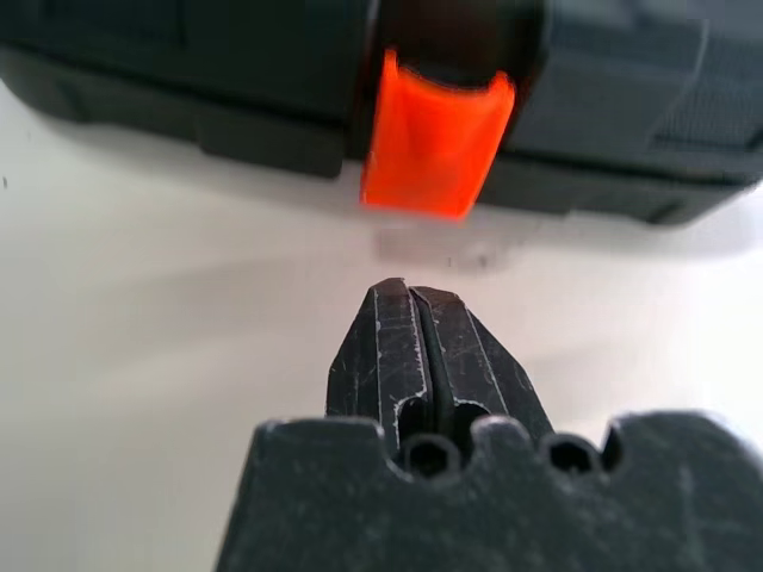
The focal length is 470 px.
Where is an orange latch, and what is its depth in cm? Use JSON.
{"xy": [438, 134], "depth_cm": 10.7}
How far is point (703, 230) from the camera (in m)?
0.171
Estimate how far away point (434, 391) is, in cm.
6.7
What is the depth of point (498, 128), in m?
0.108
